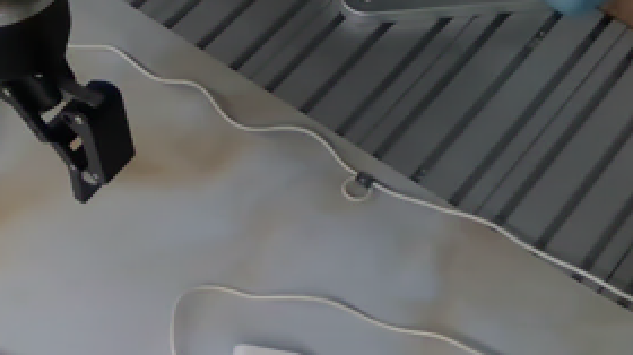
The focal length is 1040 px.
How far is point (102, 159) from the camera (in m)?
0.567
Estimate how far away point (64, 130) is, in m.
0.579
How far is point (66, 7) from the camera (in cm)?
53.6
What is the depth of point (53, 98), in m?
0.554
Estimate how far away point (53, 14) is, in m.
0.521
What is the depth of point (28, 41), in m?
0.517
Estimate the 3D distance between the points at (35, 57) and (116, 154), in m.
0.078
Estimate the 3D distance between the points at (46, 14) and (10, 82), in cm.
5.7
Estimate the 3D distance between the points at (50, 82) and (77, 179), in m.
0.076
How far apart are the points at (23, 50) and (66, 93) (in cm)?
3.8
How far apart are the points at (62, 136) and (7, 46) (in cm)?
7.7
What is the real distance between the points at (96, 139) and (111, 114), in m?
0.016
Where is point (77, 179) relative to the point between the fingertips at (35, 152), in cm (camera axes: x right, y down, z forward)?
3.3, 2.0, -4.2
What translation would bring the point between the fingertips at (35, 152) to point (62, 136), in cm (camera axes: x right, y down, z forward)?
2.8, -0.2, -7.0
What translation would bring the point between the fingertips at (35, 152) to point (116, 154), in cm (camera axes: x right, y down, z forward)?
5.8, 0.8, -6.7
